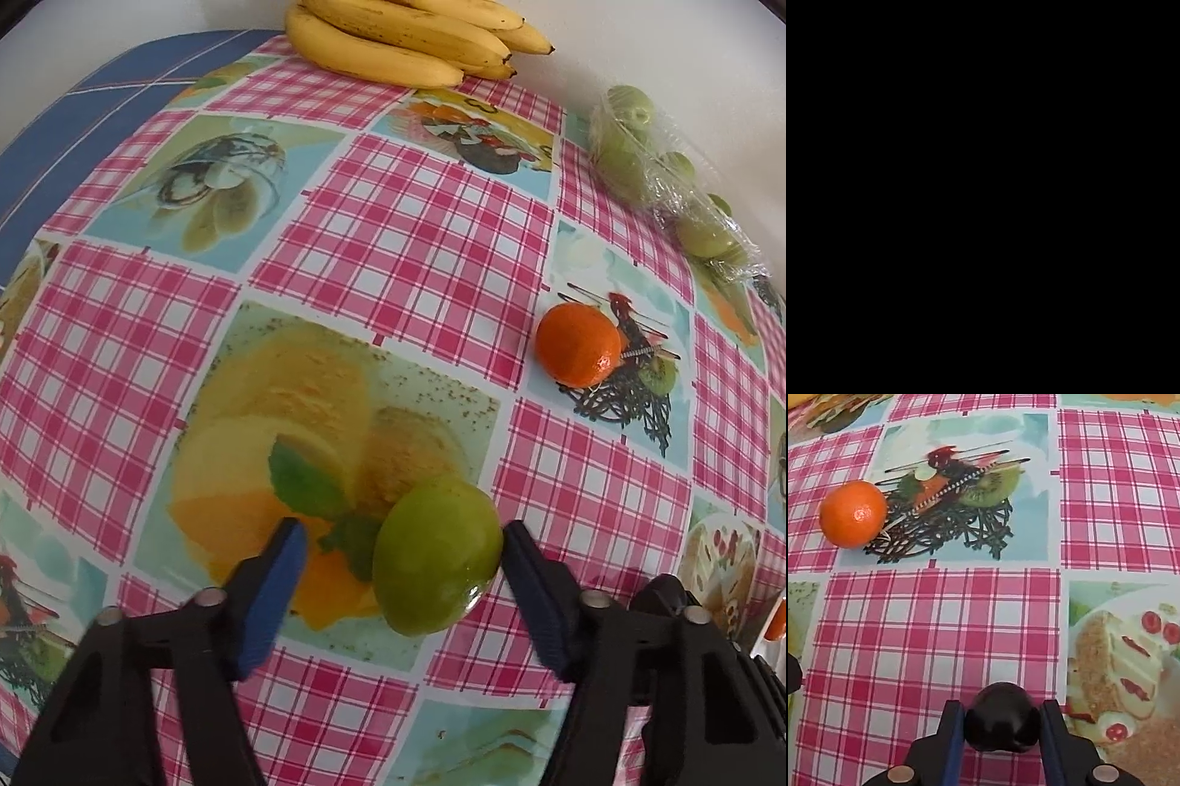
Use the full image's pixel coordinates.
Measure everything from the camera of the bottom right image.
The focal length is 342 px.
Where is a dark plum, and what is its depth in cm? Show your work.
Position in the image: (1000, 722)
Edges: (1001, 750), (1003, 682)
Size in pixels = sqrt((1003 - 1001)**2 + (750 - 682)**2) = 68 px
Actual size ~ 2.4 cm
Distance = focal length * actual size / size in pixels = 342 * 2.4 / 68 = 12.1 cm
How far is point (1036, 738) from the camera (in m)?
0.114
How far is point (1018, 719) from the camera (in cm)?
11.1
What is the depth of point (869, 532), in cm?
15.9
